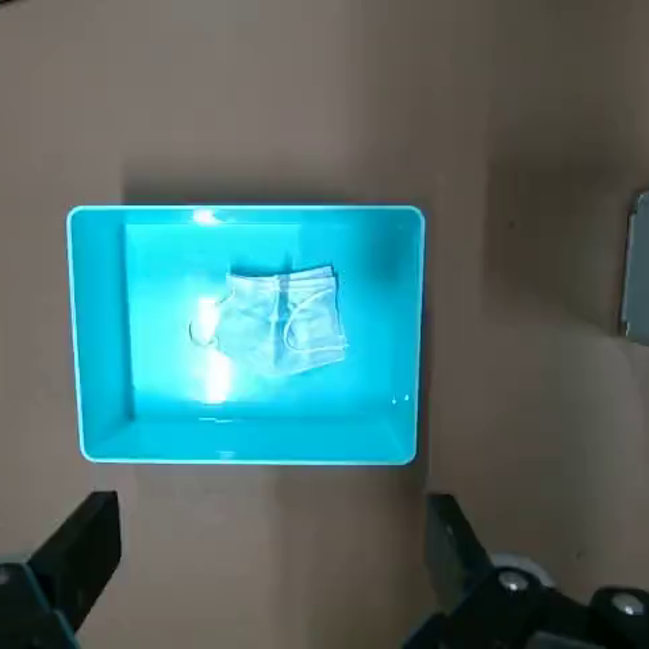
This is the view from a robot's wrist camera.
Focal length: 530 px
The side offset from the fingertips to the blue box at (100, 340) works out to 20.3 cm to the left.
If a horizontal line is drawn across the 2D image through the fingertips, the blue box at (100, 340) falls above it.
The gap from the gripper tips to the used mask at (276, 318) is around 42.4 cm.
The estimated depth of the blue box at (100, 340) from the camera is 52.7 cm.
